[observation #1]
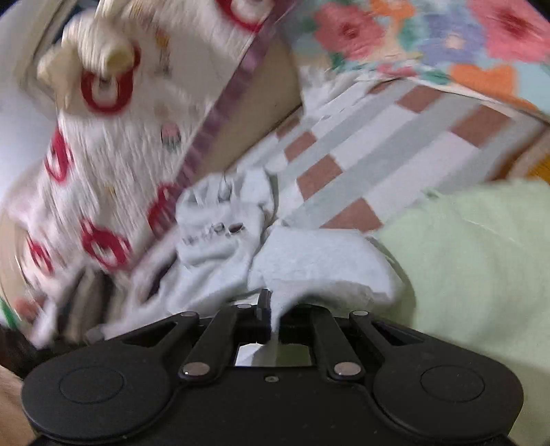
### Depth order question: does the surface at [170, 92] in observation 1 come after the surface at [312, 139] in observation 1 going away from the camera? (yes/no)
Yes.

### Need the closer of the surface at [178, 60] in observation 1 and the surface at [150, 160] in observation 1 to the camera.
The surface at [178, 60] in observation 1.

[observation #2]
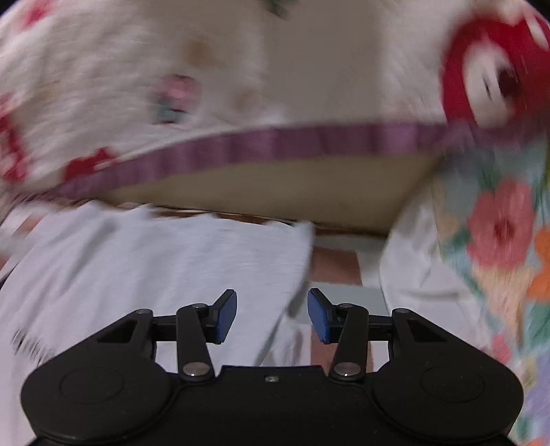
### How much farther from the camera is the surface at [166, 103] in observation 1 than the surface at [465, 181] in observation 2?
28.4cm.

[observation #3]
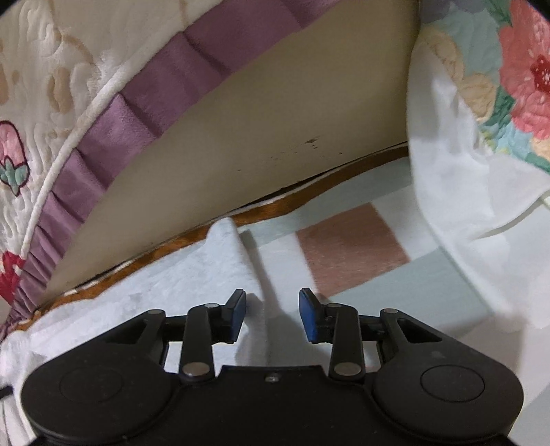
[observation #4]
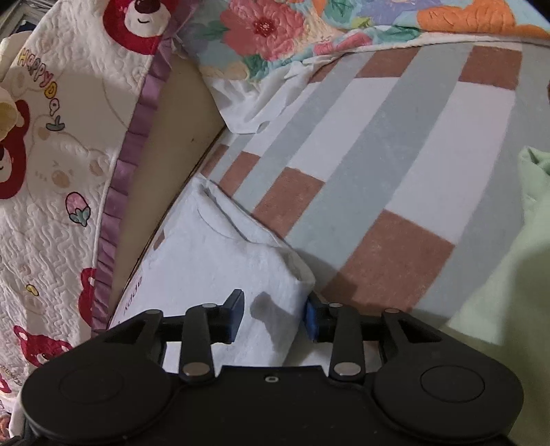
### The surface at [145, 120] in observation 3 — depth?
Roughly 14.9cm.

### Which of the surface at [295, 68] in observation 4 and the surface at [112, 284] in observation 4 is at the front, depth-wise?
The surface at [295, 68] in observation 4.

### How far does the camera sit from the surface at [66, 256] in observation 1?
Roughly 87.8cm.

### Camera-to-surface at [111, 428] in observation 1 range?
Roughly 3.2cm.

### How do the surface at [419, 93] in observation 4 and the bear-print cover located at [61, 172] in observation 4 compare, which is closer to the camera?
The surface at [419, 93] in observation 4.

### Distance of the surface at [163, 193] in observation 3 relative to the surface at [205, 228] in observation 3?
Roughly 5.8cm.

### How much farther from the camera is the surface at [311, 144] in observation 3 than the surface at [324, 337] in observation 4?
11.8cm.

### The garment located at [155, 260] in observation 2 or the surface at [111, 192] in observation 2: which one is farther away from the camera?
The surface at [111, 192] in observation 2.

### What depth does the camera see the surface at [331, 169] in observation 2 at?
Roughly 33.3cm.

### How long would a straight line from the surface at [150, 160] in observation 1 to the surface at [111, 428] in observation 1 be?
Roughly 75.8cm.

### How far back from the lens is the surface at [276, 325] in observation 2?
Roughly 27.5cm.

